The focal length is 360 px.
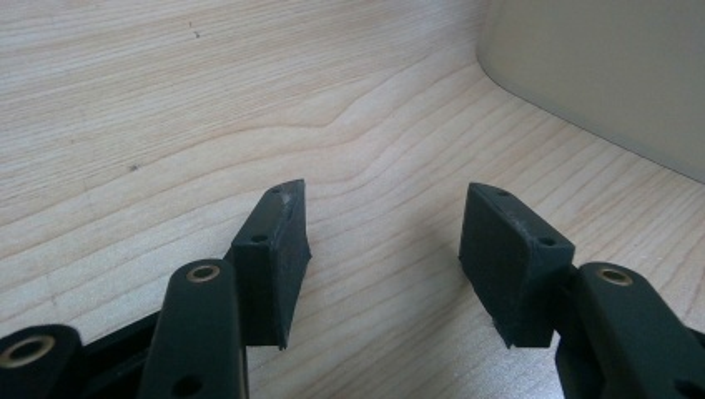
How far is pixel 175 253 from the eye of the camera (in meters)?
0.11

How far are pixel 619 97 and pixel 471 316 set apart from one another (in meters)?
0.09

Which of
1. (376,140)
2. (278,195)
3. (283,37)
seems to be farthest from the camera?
(283,37)

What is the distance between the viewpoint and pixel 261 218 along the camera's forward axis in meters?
0.08

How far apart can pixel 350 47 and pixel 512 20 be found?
0.212 feet

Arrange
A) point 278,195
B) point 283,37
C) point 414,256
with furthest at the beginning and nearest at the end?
point 283,37
point 414,256
point 278,195

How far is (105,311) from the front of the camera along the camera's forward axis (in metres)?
0.10

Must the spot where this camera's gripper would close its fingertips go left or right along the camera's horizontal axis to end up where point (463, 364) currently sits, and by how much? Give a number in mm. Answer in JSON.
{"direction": "right", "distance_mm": 20}

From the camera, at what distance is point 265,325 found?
7.3cm

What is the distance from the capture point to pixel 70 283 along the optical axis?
10.0 centimetres

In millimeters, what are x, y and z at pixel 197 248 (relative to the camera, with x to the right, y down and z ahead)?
(-46, 14, 107)

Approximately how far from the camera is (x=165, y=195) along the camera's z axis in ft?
0.38

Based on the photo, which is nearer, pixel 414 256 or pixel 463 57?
pixel 414 256

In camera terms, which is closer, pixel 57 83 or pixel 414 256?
pixel 414 256

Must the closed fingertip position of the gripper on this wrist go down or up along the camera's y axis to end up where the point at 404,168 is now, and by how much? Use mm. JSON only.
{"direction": "up", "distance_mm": 18}

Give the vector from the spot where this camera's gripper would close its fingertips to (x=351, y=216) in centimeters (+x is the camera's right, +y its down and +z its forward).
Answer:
(-1.0, -0.2, 0.2)

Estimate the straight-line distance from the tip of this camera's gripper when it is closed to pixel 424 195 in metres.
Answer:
0.02

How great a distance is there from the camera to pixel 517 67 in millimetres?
138

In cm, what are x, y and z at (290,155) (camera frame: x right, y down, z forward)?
(-2.2, -1.5, 12.6)

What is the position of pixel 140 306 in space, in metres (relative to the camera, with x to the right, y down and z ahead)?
(-0.058, 0.029, 0.098)

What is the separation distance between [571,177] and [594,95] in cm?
3.0

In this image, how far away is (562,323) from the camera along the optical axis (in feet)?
0.22

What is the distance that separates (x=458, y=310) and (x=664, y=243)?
0.07m

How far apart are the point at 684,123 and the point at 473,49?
0.266ft

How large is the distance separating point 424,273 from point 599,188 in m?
0.07

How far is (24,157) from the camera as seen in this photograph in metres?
0.12
